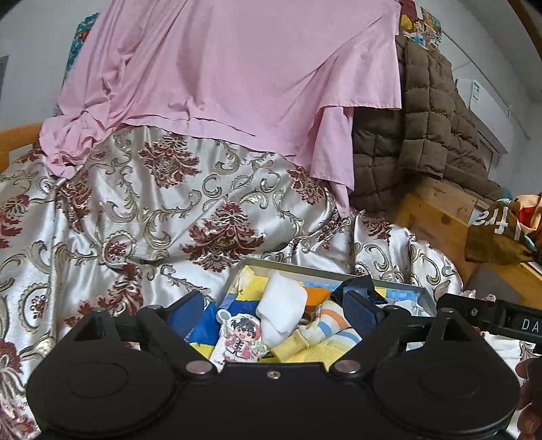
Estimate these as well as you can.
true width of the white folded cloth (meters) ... 0.06
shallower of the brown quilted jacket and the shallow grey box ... shallow grey box
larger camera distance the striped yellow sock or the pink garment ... pink garment
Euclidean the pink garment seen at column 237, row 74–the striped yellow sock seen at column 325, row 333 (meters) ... 0.88
